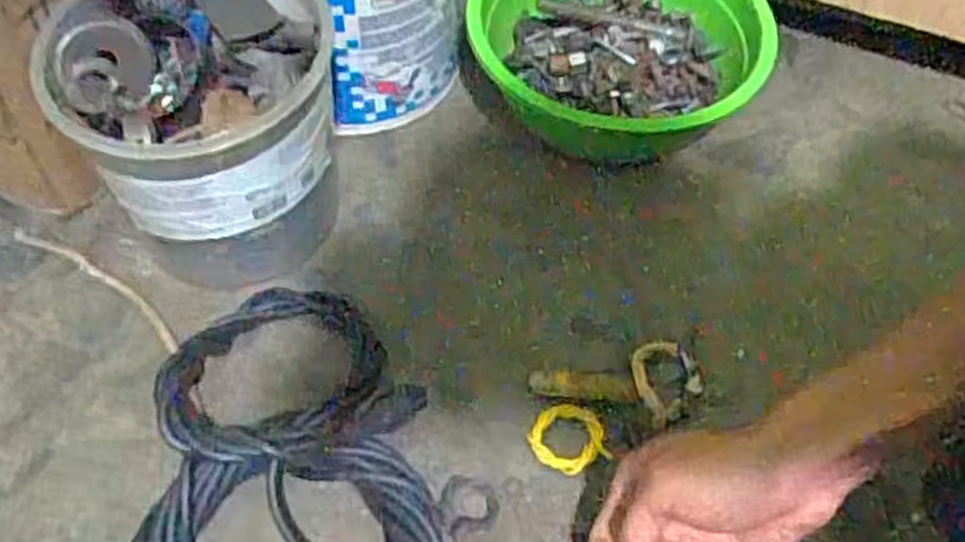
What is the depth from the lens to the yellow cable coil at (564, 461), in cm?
52.7
